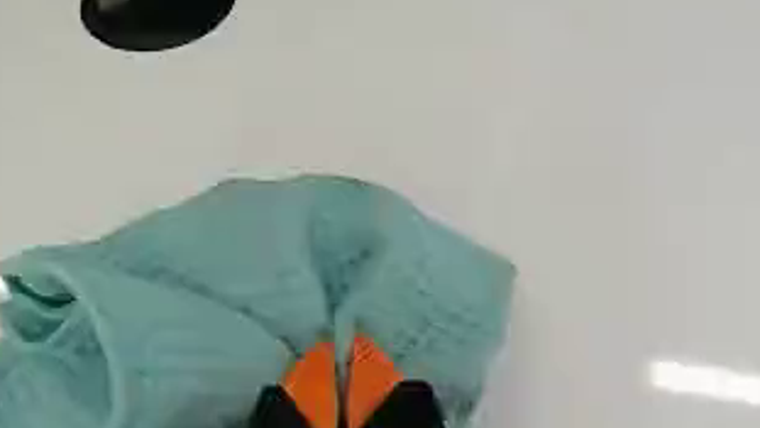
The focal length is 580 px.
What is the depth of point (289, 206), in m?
0.218
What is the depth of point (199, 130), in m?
0.281
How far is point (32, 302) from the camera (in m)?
0.206
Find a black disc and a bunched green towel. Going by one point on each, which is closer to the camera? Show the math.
Black disc: at (155, 1), depth ≈ 32.8 cm
Bunched green towel: at (243, 297), depth ≈ 19.9 cm
Compare the depths: 19.9 < 32.8
Closer: bunched green towel
